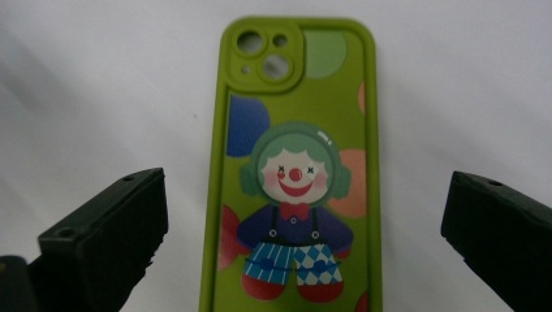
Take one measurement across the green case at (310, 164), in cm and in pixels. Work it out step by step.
True size ≈ 7.4 cm
Opposite edges: (211, 164), (378, 164)
Size in pixels = 378 − 211 = 167 px
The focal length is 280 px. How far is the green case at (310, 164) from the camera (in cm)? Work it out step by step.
Distance from the camera = focal length × true size / size in pixels = 280 × 7.4 / 167 = 12.4 cm
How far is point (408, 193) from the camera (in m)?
0.131
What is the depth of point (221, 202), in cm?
12.5
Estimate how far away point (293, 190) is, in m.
0.124
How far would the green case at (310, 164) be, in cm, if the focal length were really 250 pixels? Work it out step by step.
Distance from the camera = focal length × true size / size in pixels = 250 × 7.4 / 167 = 11.1 cm
